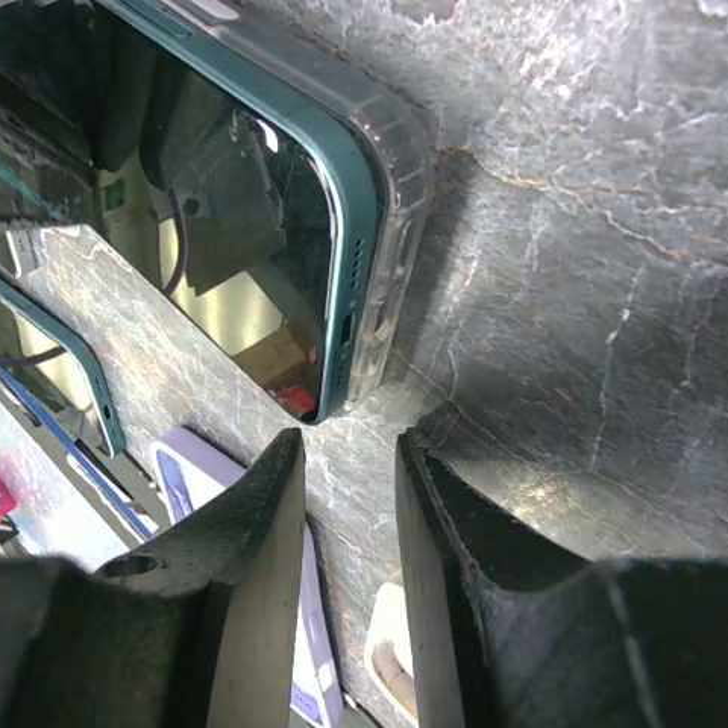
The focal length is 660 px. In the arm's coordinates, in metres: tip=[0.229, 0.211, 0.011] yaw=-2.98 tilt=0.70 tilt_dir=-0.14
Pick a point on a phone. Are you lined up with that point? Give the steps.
Phone: at (11, 329)
Where the gripper would land if lowered straight down: (377, 417)
Offset right in the image ≈ -0.219 m
Offset up in the image ≈ -0.075 m, after correcting for the viewing angle (in raw pixels, the point is above the landing spot)
Image right, in the arm's axes = (cos(yaw), sin(yaw)) = (cos(-2.98), sin(-2.98)) = (-0.987, -0.161)
Image up, in the arm's axes = (-sin(yaw), cos(yaw)) = (0.161, -0.987)
Move = offset right × image right + offset up × image up = -0.219 × (-0.987, -0.161) + (-0.075) × (0.161, -0.987) = (0.204, 0.109) m
New position = tip + move = (0.229, 0.211) + (0.204, 0.109) = (0.433, 0.320) m
Length of the move = √(0.204² + 0.109²) = 0.231 m
Lined up (within 0.02 m)? 0.231 ≥ 0.02, so no
